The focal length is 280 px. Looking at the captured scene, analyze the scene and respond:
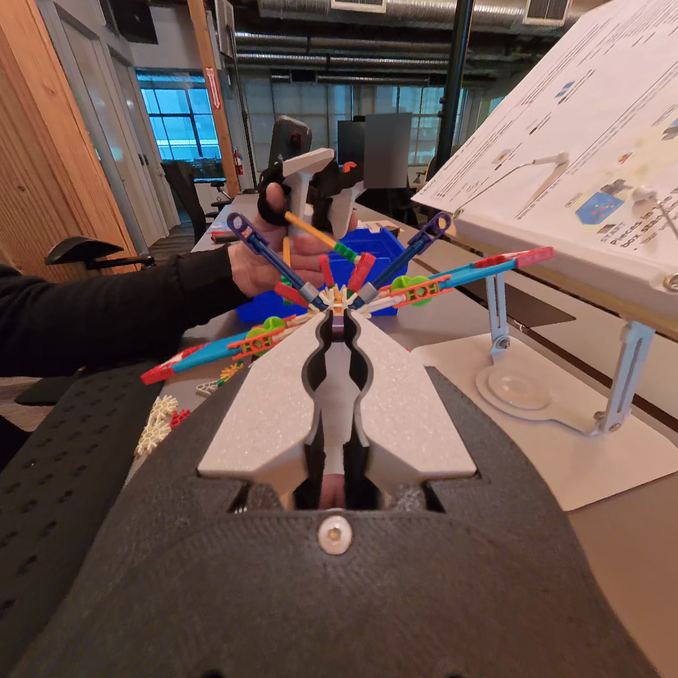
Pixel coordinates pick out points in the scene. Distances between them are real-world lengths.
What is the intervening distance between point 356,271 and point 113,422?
277mm

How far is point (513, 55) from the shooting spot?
4862 mm

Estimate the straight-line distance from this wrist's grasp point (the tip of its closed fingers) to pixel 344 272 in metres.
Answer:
0.29

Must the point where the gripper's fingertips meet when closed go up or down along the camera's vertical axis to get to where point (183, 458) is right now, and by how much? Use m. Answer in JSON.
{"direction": "down", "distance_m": 0.043}

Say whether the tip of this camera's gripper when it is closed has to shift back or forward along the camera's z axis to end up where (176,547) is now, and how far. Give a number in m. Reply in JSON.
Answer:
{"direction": "back", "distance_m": 0.105}

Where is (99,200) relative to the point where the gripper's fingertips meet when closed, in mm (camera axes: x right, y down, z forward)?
(-536, -296, 484)

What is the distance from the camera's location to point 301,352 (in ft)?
0.33

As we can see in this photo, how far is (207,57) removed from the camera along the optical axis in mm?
3754

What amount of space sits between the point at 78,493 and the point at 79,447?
50 mm

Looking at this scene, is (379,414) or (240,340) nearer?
(379,414)

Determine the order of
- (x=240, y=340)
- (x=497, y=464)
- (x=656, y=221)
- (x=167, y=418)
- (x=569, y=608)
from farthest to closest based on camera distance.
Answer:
(x=167, y=418)
(x=656, y=221)
(x=240, y=340)
(x=497, y=464)
(x=569, y=608)

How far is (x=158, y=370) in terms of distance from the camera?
0.15 meters

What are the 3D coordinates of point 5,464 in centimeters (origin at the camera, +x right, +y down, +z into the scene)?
(-34.3, 12.9, 29.2)

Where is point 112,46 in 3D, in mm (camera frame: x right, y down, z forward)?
(-2958, -3822, 3720)

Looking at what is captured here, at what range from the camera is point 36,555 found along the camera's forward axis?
0.595ft

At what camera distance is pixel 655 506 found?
8.53 inches

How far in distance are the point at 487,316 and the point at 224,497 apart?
0.50m

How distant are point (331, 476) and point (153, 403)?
215mm

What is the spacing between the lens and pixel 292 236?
0.31 meters

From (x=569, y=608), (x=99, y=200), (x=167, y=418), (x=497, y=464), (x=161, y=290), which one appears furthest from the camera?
(x=99, y=200)

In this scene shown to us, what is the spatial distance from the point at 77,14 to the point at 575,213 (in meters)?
5.29

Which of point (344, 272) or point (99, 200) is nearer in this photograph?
point (344, 272)

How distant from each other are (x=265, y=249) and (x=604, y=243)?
8.70 inches

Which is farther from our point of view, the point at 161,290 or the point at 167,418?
the point at 161,290

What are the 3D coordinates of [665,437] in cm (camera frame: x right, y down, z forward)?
(30.2, 9.1, 26.3)

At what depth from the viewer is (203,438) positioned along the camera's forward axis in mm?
70

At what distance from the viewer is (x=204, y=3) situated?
3.71 m
